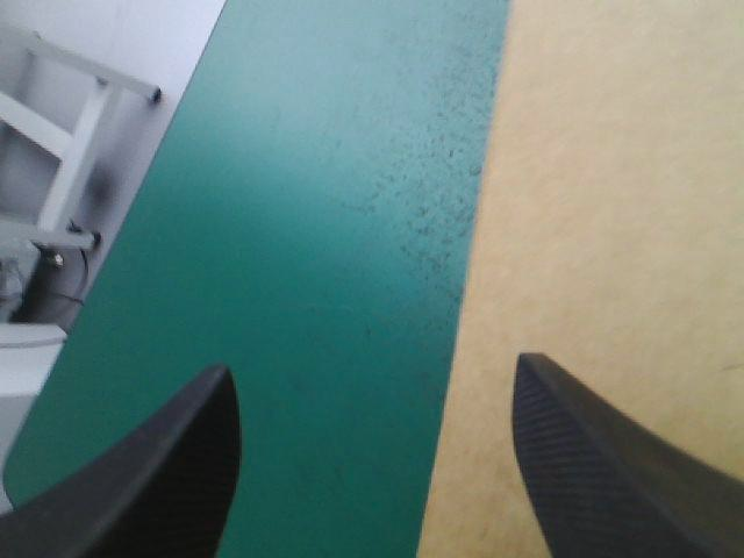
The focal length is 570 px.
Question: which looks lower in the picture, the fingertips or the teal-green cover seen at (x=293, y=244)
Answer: The fingertips are lower in the picture.

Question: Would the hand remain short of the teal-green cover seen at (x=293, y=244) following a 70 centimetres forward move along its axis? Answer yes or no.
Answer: no

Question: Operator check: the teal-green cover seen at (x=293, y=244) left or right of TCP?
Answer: Looks like left.

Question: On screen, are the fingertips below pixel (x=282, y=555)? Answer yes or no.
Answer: No.

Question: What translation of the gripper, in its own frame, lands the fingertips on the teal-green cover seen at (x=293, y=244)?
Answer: Shift 6.2 centimetres left, 9.8 centimetres down and 36.3 centimetres forward.

